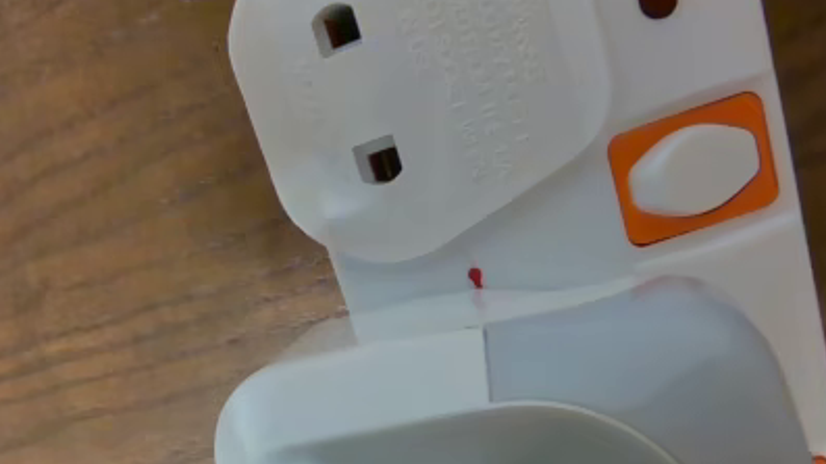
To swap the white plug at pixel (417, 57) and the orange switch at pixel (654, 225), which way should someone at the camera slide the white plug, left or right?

Right.

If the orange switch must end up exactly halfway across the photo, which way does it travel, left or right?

Left.

